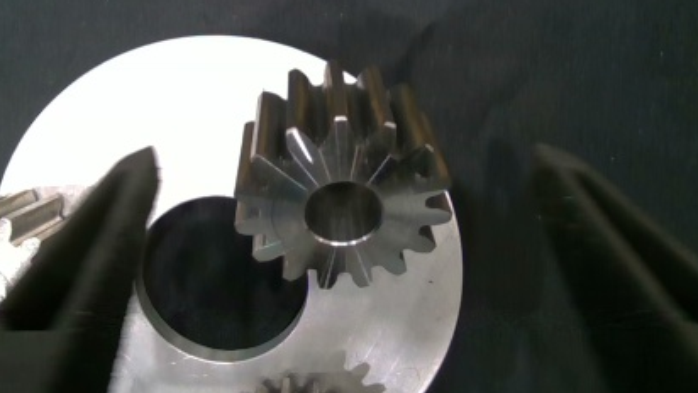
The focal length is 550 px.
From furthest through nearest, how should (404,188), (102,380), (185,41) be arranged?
(185,41) > (404,188) > (102,380)

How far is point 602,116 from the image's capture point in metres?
0.159

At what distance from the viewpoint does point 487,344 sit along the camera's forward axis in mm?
173

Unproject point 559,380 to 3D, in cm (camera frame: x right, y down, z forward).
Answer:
(6.4, 5.7, 17.7)

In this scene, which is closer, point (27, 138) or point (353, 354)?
point (27, 138)

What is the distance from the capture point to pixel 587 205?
108 millimetres

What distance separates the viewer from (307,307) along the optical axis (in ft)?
0.520

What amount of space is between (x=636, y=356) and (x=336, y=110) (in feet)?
0.217

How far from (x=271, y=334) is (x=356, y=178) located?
0.256 feet

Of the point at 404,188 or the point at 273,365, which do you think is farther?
the point at 273,365

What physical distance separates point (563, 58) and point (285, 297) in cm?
10.3

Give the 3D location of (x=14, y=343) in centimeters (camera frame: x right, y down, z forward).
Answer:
(-4.6, 2.0, 7.1)

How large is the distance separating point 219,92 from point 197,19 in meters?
0.024

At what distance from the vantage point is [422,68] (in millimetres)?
154

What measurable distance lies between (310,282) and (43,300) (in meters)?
0.085

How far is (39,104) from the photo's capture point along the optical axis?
151 millimetres

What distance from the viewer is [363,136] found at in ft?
0.357

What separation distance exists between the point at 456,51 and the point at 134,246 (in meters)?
0.100

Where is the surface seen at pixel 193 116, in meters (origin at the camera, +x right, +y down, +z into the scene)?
(-0.042, -0.021, 0.143)

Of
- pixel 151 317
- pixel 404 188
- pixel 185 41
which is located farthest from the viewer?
pixel 151 317

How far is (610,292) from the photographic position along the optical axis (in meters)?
0.100

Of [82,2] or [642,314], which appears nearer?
[642,314]

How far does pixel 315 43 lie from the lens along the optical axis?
0.151 m
